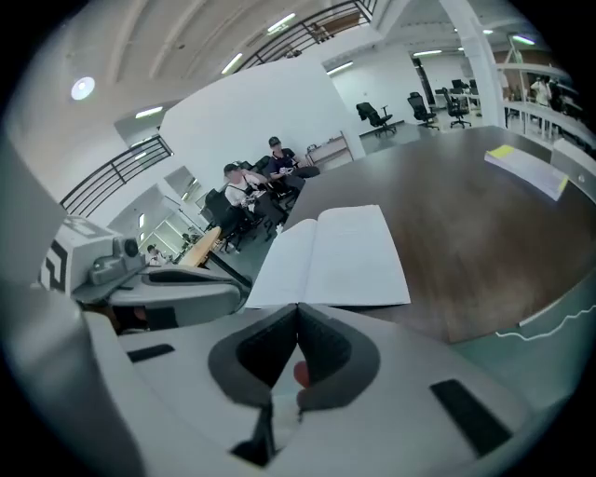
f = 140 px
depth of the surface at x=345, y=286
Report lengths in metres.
The z-distance from the camera to the surface at x=345, y=286 is 0.235 m.
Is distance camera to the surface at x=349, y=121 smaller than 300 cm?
Yes.
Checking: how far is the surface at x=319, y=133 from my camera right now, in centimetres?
The surface at x=319, y=133 has a depth from the camera of 214.0 cm.
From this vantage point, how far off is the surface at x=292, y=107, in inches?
The surface at x=292, y=107 sits 76.5 in from the camera.
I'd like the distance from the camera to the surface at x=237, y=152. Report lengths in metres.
Along the camera's viewing axis, the surface at x=237, y=152 is 2.700 m out.
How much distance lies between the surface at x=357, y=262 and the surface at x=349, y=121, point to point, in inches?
The estimated distance from the surface at x=349, y=121 to the surface at x=357, y=262 is 106.7 in.
